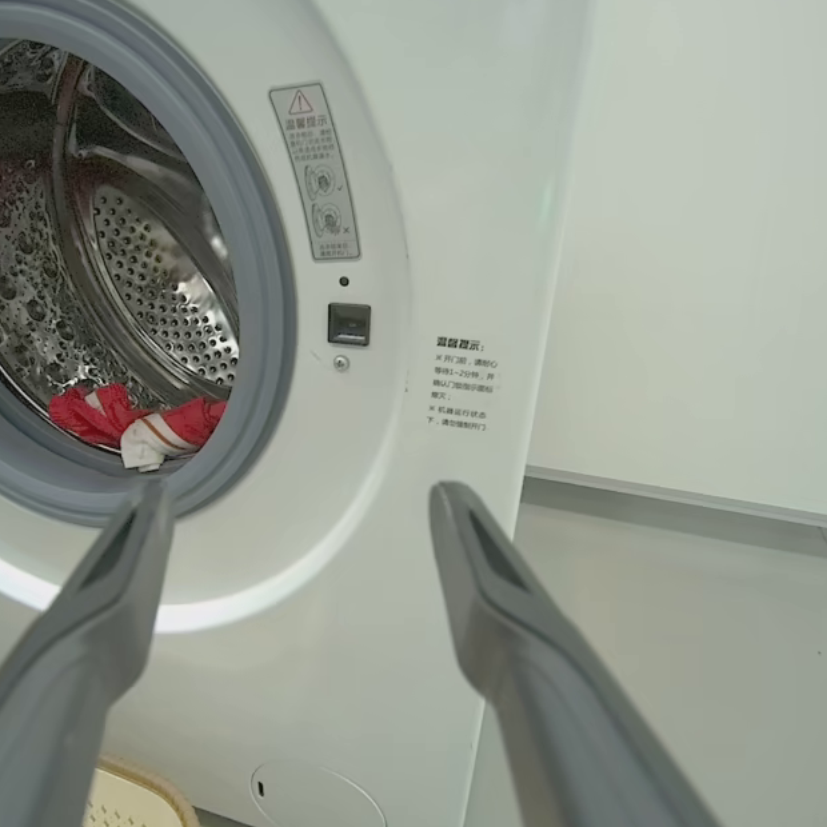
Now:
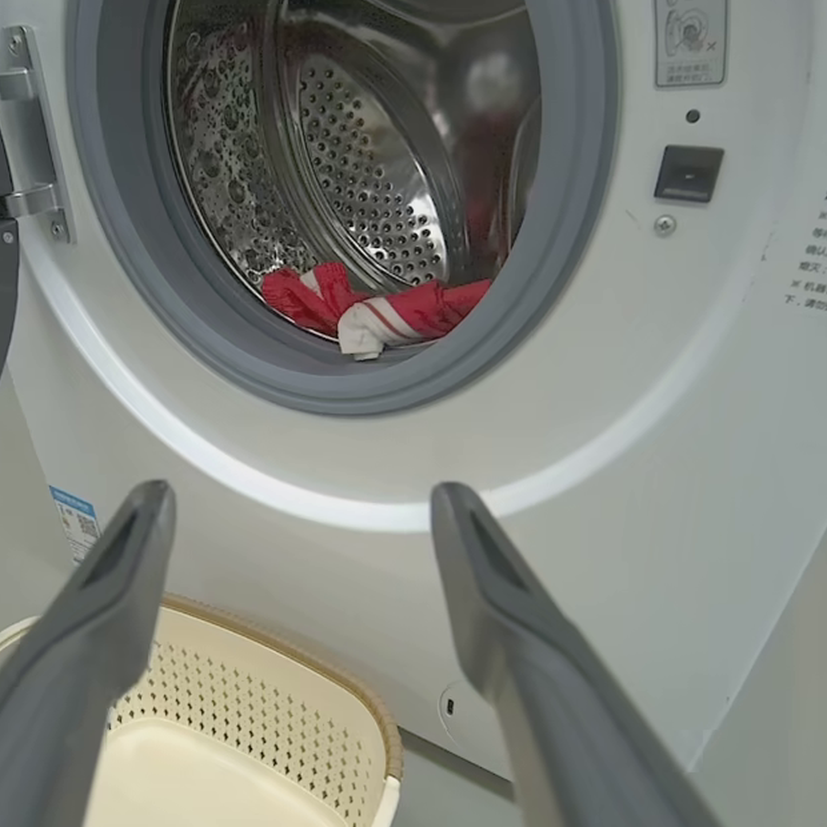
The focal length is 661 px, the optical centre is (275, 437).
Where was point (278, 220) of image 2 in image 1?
[82, 333]
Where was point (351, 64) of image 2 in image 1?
[135, 194]
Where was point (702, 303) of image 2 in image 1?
[379, 422]
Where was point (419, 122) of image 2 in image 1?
[201, 245]
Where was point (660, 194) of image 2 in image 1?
[333, 339]
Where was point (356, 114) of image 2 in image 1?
[148, 235]
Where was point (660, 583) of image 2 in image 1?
[397, 653]
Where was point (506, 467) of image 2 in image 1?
[261, 567]
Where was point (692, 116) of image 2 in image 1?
[344, 281]
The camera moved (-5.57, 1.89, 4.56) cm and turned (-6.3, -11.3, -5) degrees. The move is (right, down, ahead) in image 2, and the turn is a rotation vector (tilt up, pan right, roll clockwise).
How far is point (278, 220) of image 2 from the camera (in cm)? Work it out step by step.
Match in image 1: (82, 333)
Lens distortion: small
With the camera's turn undone = (82, 333) rotated by (6.3, 11.3, 5) degrees = (227, 251)
Shift in x = 227 - 278 = -51 px
Pixels from centre = 227 - 275 = -48 px
Depth = (focal length * move right - pixels from centre * move ahead) / shift = (661 * (-5.57) - (-48) * 4.56) / (-51) = (-3681.77 - (-218.88)) / (-51) = -3462.89 / (-51) = 67.9 cm
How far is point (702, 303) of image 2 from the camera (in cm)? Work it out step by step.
Match in image 1: (379, 422)
Lens distortion: small
With the camera's turn undone = (379, 422) rotated by (6.3, 11.3, 5) degrees = (524, 362)
Shift in x = 524 - 702 = -178 px
Pixels from centre = 524 - 275 = 249 px
Depth = (focal length * move right - pixels from centre * move ahead) / shift = (661 * (-5.57) - 249 * 4.56) / (-178) = (-3681.77 - 1135.44) / (-178) = -4817.21 / (-178) = 27.1 cm
